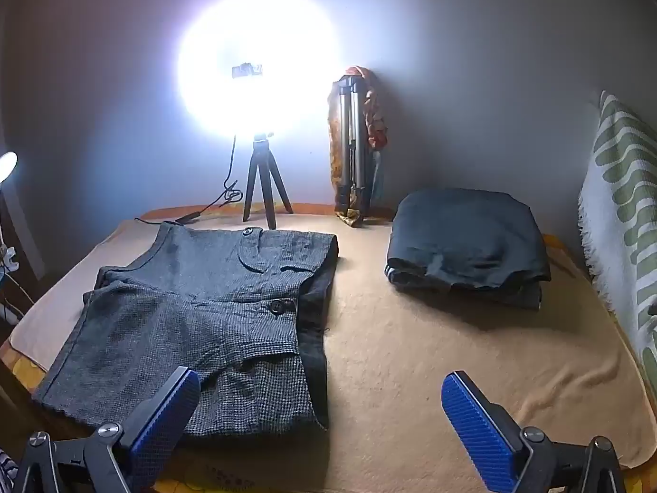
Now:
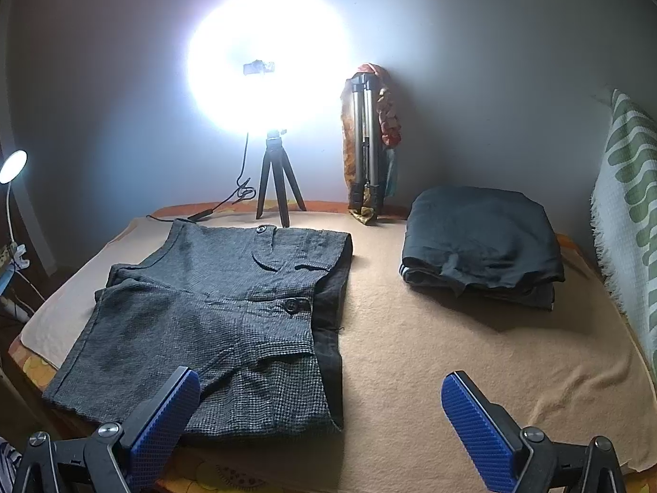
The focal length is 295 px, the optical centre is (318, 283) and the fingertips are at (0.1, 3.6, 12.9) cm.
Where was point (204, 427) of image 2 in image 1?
[190, 428]
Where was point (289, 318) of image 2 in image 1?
[274, 319]
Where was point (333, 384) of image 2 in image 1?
[317, 384]
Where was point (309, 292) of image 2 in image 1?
[294, 293]
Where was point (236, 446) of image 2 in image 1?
[222, 446]
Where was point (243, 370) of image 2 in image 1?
[229, 370]
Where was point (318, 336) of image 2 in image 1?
[302, 336]
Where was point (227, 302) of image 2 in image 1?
[213, 303]
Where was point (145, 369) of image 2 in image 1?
[132, 371]
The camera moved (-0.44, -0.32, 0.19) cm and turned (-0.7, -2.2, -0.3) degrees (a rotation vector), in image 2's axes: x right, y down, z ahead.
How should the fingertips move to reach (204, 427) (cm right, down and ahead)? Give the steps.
Same point in image 1: (190, 428)
Lens distortion: too large to triangulate
Estimated depth ~ 22.2 cm
Right of the camera ~ -10.0 cm
Down from the camera ~ 12.6 cm
Offset = (right, down, depth) - fingertips = (-10.0, 12.6, 22.2) - (0.1, 3.6, 12.9) = (-10.1, 9.0, 9.3) cm
Between the fingers? no
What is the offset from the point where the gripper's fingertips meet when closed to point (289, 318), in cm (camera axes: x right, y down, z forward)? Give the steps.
Same point in image 1: (274, 319)
Lens distortion: small
With the camera's turn undone = (274, 319) rotated by (0.7, 2.2, 0.3) degrees = (285, 315)
Shift in x = 285 - 289 = -4 px, too small to triangulate
Estimated depth ~ 32.7 cm
Right of the camera = (x - centre x) * depth / focal length = (289 - 318) * 32.7 / 295 = -3.2 cm
Down from the camera = (y - centre y) * depth / focal length = (318 - 283) * 32.7 / 295 = 3.9 cm
Offset = (right, down, depth) - fingertips = (-3.2, 3.9, 32.7) - (0.1, 3.6, 12.9) = (-3.3, 0.3, 19.8) cm
Between the fingers? no
